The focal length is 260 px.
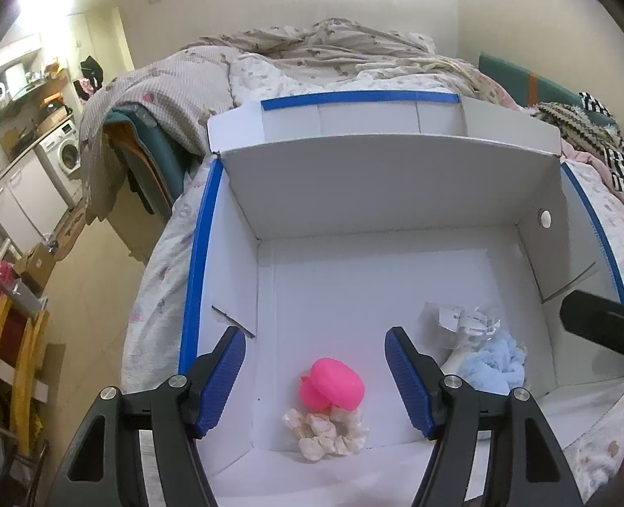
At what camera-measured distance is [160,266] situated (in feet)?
1.02

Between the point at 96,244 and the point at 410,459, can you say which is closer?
the point at 410,459

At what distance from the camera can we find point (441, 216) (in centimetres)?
25.0

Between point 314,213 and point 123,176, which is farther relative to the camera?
point 123,176

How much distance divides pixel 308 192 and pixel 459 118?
34.3cm

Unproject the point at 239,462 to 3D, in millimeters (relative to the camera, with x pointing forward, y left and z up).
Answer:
(139, 55, -155)

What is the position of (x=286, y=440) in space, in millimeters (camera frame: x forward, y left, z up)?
(178, 22, -161)

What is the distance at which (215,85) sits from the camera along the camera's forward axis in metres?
0.58

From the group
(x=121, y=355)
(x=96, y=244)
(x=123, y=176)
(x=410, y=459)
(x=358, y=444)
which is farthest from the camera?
(x=96, y=244)

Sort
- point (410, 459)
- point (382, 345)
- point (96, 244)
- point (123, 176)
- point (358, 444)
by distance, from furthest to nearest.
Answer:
point (96, 244) > point (123, 176) > point (382, 345) > point (358, 444) > point (410, 459)

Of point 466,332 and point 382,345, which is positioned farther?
point 382,345

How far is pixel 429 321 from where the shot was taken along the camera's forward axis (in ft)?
0.72

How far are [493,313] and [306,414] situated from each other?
0.686 feet

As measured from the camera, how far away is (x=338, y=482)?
112 mm

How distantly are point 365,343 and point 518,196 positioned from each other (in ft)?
0.77

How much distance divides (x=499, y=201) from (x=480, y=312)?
12.4 cm

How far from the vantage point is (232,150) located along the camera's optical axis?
17.8 cm

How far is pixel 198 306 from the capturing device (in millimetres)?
131

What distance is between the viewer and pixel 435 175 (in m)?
0.20

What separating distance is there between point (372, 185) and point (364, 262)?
0.268ft

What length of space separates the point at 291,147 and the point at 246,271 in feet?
0.39

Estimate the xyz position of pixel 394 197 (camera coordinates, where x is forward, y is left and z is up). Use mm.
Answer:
(228, -77, 53)

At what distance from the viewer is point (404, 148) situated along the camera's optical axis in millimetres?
179
